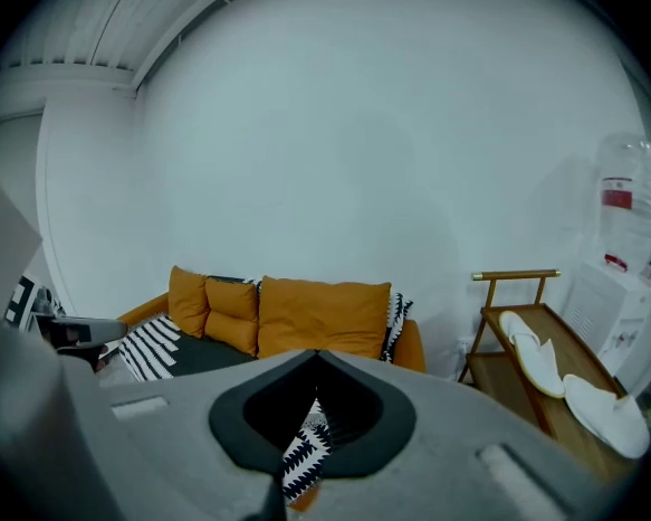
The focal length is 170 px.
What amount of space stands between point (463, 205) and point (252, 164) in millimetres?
831

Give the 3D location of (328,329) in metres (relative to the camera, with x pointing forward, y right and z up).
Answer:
(0.535, 0.012, -0.228)

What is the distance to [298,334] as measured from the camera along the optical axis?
577mm

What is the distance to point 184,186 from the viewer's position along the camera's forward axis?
819 mm

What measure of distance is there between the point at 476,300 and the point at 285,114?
3.440 feet

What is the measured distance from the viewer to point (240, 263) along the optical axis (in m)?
0.831

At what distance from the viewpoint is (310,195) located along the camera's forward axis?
621mm

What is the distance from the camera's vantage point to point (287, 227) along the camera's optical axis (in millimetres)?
692

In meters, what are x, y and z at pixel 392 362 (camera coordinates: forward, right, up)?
(0.491, 0.227, -0.340)

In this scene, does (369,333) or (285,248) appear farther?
(285,248)

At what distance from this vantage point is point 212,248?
0.870 meters

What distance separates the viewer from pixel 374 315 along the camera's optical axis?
0.506 metres

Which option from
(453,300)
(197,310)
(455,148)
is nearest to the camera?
(455,148)

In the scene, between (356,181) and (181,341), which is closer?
(356,181)

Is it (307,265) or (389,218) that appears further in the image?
(307,265)

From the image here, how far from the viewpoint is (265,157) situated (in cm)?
62.6

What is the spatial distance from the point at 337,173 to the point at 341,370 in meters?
0.614

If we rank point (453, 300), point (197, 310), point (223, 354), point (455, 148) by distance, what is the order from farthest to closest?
point (197, 310)
point (223, 354)
point (453, 300)
point (455, 148)

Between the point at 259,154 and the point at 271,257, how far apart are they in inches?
18.07

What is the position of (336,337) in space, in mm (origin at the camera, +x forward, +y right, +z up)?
(526, 38, -252)

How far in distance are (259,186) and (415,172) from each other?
61.0 cm

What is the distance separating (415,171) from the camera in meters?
0.486

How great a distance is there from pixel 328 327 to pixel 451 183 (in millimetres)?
625
